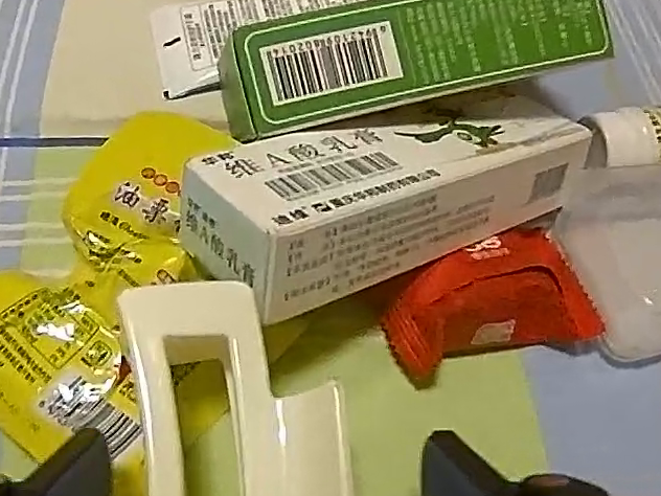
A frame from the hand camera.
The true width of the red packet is 3.2 cm.
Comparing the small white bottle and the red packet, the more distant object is the small white bottle.
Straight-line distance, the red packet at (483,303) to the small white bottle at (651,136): 10.0 cm.
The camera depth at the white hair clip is 19.6 cm.
